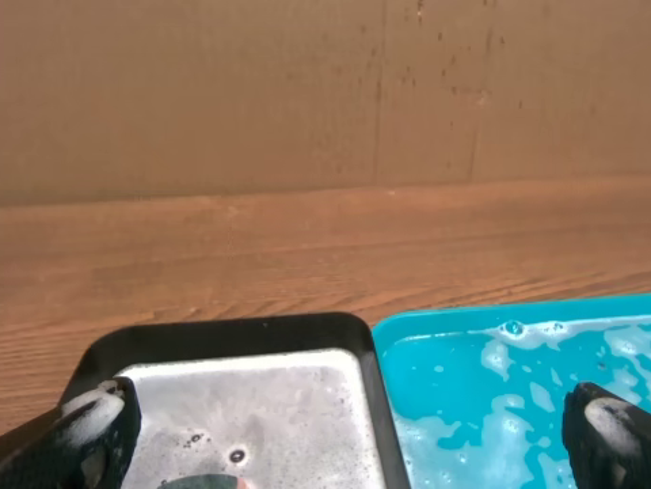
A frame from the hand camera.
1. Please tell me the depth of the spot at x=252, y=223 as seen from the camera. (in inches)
21 in.
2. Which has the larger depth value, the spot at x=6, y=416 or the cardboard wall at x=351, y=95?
The cardboard wall at x=351, y=95.
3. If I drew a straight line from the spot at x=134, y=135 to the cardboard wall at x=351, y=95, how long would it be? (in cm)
28 cm.
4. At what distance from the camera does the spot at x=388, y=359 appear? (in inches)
13 in.
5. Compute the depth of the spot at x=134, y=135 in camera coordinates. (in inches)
22 in.
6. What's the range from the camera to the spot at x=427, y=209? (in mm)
560 mm.
